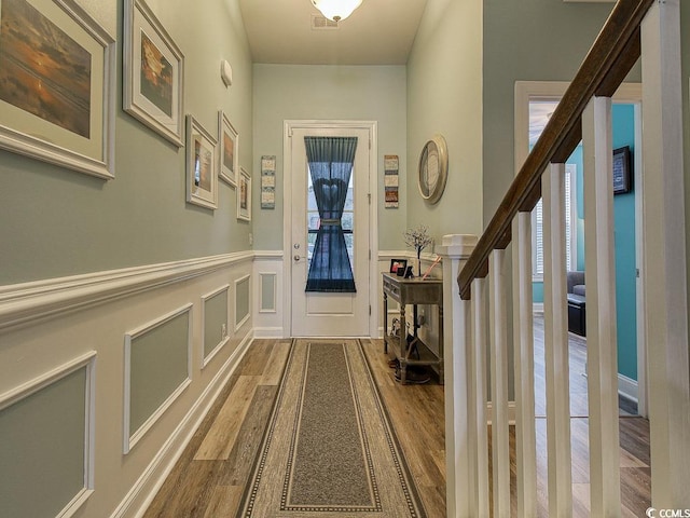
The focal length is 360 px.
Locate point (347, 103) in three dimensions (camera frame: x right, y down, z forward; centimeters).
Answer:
(3, -174, 404)

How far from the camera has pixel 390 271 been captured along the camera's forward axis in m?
3.59

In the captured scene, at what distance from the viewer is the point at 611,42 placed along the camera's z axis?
61cm

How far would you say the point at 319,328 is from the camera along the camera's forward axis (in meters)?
4.07

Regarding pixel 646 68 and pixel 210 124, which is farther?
pixel 210 124

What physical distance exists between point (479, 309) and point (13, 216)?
1.19 meters

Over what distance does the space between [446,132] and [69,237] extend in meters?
2.47

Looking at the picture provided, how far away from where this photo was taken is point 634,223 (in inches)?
98.6

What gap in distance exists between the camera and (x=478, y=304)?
3.48ft

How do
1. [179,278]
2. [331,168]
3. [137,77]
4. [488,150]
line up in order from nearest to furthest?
[137,77]
[179,278]
[488,150]
[331,168]

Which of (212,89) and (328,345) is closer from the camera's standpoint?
(212,89)

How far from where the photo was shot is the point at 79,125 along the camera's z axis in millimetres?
1021

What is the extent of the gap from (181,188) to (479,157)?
1.69 metres

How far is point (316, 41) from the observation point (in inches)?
141

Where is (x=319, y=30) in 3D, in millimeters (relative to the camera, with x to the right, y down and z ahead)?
(-239, -2150, 3398)

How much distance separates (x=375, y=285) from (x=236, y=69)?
2.50 m

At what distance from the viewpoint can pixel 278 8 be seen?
313 cm

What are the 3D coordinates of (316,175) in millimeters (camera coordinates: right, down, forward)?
(-319, -932, 4020)

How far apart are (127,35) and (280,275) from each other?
293cm

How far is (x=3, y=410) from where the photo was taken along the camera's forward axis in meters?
0.79

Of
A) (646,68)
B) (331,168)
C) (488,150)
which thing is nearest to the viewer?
(646,68)

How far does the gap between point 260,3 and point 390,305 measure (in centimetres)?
313

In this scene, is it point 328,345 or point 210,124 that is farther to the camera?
point 328,345
